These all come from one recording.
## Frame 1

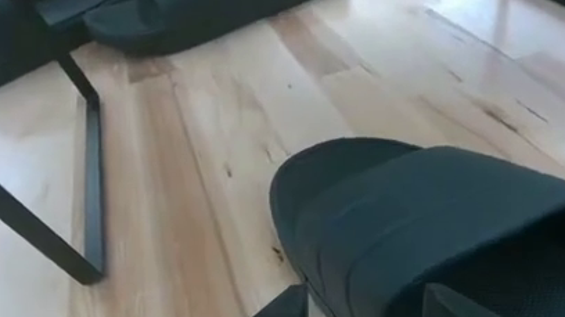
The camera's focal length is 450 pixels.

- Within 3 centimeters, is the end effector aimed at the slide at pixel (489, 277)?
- No
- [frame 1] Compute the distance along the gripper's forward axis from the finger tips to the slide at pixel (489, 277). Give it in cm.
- 4.0 centimeters
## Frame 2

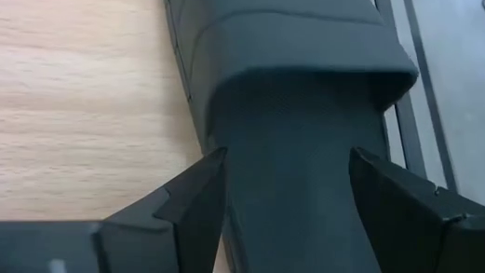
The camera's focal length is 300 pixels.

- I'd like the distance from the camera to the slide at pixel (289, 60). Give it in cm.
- 10.3 centimeters
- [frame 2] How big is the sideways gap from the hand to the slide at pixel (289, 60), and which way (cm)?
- Left 0.1 centimeters
